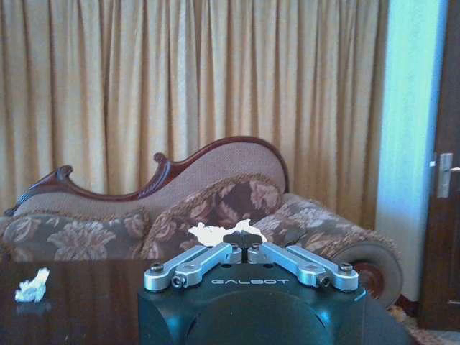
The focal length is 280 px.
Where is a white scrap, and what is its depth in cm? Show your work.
Pixel: (32, 290)
Endpoints: (19, 282), (45, 287)
Size in pixels = sqrt((45 - 19)**2 + (287 - 282)**2) = 26 px
Real size ~ 4.2 cm
Distance from the camera = focal length * real size / size in pixels = 280 * 4.2 / 26 = 45.2 cm
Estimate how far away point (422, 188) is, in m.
1.597
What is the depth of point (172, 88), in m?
2.180
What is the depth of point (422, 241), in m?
1.593
